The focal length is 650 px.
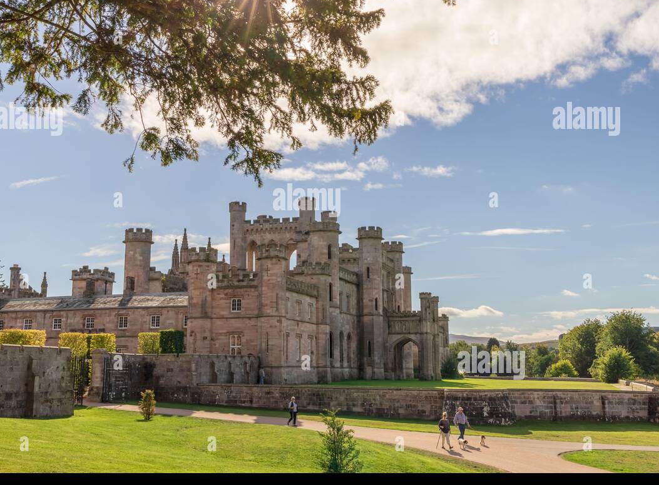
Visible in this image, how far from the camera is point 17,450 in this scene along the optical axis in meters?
14.0

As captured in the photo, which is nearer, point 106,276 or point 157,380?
point 157,380

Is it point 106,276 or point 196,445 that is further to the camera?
point 106,276

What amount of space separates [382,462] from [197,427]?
30.8 ft

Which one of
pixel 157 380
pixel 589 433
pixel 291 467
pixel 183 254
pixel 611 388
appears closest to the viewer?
pixel 291 467

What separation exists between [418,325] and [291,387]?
85.3ft

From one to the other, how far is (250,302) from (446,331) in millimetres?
38854

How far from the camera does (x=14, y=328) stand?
162 feet

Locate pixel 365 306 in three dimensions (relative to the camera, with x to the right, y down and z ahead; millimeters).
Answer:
(3146, 5719, 57583)

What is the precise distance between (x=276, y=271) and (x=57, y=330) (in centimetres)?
2129

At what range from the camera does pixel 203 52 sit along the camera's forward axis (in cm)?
1189

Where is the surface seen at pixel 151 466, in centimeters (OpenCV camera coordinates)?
(-391, 493, 1416)

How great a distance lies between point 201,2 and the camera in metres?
11.1

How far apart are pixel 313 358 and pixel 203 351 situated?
9.22 metres

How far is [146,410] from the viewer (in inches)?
1044

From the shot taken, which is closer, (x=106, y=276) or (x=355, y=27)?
(x=355, y=27)

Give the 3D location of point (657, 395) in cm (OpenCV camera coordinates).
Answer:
(1652, 770, 3333)

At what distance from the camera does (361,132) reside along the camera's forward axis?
11749mm

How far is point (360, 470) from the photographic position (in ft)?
54.2

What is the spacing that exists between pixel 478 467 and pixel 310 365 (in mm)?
28185

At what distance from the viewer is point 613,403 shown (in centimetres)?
3335

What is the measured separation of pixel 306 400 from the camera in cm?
3339

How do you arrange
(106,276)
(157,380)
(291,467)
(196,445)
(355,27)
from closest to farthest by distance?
1. (355,27)
2. (291,467)
3. (196,445)
4. (157,380)
5. (106,276)
